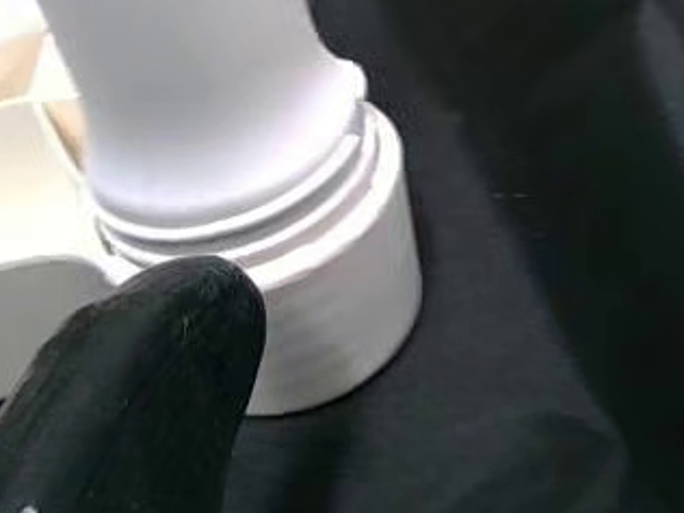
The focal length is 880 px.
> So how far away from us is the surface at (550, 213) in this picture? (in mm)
169 millimetres.
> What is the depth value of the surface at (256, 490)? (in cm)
14.2 centimetres.
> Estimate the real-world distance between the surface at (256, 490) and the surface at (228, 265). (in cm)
5.5 centimetres.
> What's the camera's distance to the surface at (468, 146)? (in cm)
18.8 centimetres.
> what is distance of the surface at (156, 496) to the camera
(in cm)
7.6 centimetres.
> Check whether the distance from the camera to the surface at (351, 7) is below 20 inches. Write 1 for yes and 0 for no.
1
